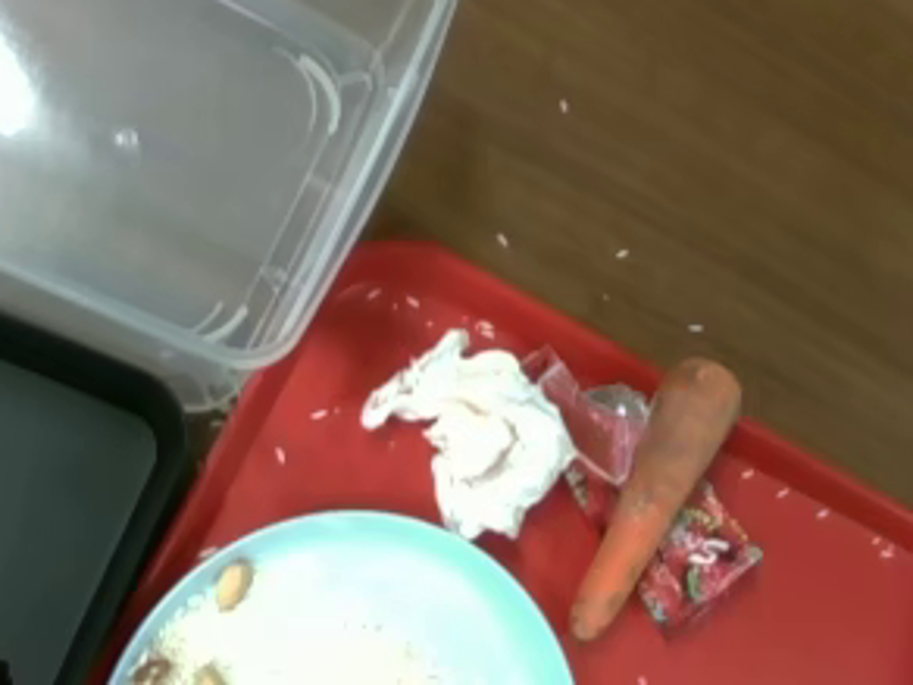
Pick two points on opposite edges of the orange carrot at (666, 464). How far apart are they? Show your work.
Real span ≈ 12.7 cm
Endpoints: (581, 635), (717, 363)
Apparent span = sqrt((717 - 581)^2 + (635 - 363)^2) = 304 px
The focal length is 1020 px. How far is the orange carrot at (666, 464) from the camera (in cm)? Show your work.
Distance from the camera = focal length * real span / apparent span = 1020 * 12.7 / 304 = 42.6 cm
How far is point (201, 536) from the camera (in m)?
0.39
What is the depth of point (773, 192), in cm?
53.3
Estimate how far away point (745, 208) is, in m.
0.52
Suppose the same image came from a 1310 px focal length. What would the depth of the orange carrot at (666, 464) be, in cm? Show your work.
Distance from the camera = focal length * real span / apparent span = 1310 * 12.7 / 304 = 54.7 cm
